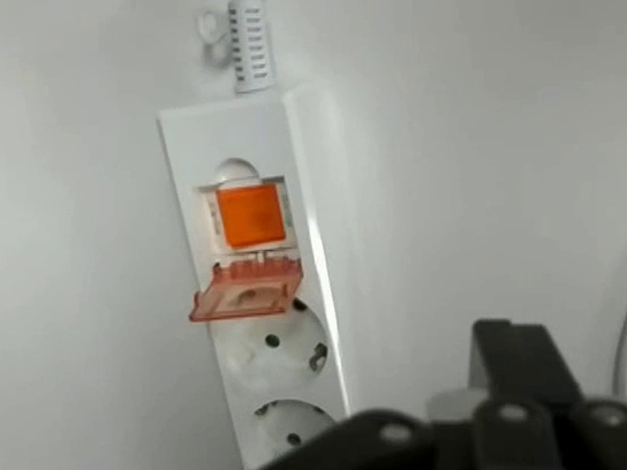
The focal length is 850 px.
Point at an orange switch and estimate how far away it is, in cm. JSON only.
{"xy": [251, 217], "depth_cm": 28.1}
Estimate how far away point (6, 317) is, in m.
0.359
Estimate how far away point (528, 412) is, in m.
0.129
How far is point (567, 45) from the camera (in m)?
0.281
